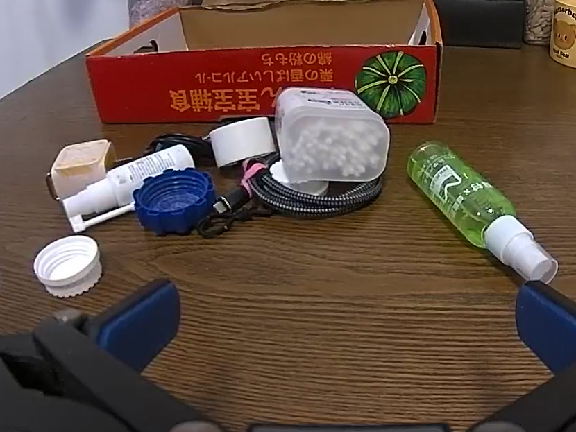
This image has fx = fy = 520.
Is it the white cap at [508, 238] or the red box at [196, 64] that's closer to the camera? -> white cap
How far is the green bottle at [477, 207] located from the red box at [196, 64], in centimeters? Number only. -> 27.7
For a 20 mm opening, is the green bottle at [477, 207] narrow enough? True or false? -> False.
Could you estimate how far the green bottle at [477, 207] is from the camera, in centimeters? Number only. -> 27.5
